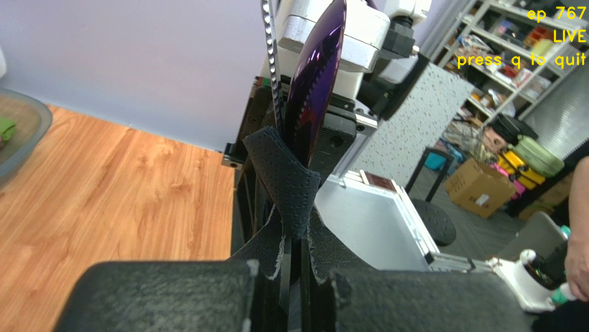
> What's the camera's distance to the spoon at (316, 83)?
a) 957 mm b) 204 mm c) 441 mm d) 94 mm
d) 94 mm
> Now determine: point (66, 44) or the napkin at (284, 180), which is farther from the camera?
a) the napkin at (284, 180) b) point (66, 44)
b) point (66, 44)
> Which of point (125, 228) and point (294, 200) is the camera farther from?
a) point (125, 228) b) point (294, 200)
a) point (125, 228)
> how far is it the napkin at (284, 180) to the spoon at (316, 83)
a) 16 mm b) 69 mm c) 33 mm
c) 33 mm
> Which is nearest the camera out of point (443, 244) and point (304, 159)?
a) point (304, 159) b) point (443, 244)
a) point (304, 159)
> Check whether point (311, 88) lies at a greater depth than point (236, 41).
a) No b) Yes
a) No
